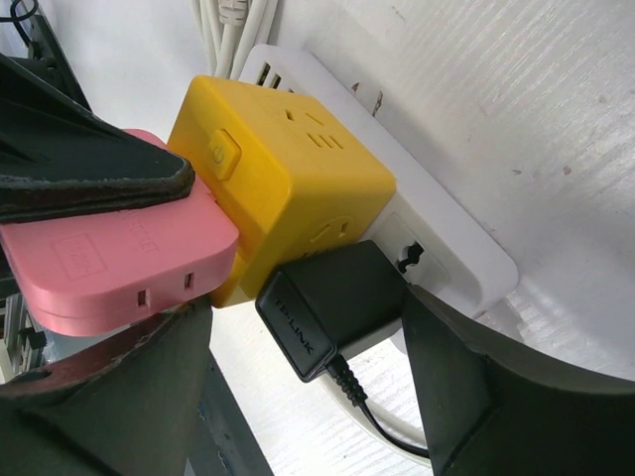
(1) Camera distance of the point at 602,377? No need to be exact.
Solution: 7 cm
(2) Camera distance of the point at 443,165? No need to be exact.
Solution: 18 cm
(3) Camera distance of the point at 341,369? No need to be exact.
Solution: 13 cm
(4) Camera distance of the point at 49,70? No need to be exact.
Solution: 46 cm
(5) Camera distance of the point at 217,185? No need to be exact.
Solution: 13 cm
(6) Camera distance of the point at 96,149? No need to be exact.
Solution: 11 cm
